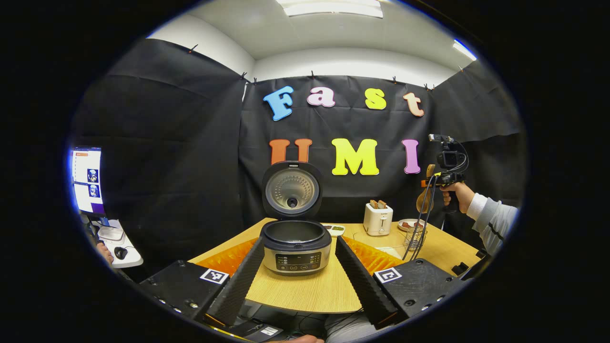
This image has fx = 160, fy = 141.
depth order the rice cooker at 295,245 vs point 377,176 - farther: Point 377,176
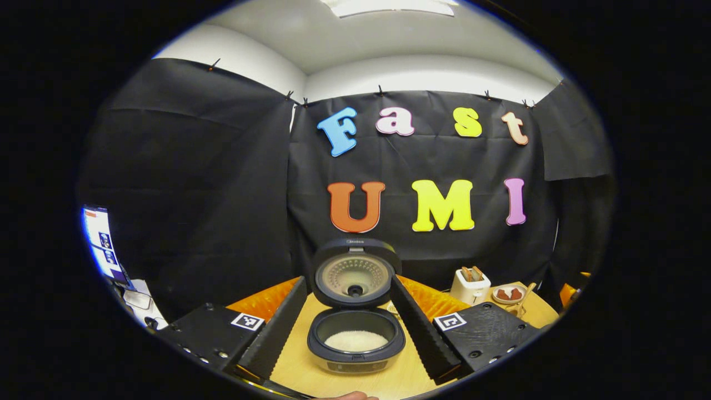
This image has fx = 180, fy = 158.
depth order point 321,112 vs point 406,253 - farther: Point 321,112
